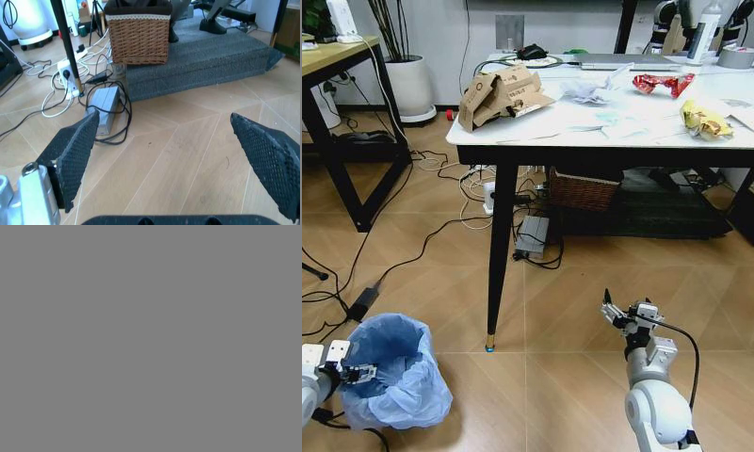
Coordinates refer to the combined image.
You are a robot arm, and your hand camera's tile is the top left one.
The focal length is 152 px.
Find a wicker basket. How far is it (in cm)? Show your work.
Pixel: (138, 32)
Edges: (108, 32), (168, 32)
Size in pixels = 168 - 108 = 60 px
True size ≈ 29.5 cm
Distance = focal length * true size / size in pixels = 152 * 29.5 / 60 = 74.7 cm
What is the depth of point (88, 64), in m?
1.290
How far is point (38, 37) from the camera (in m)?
1.871
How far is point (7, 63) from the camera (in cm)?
134.4
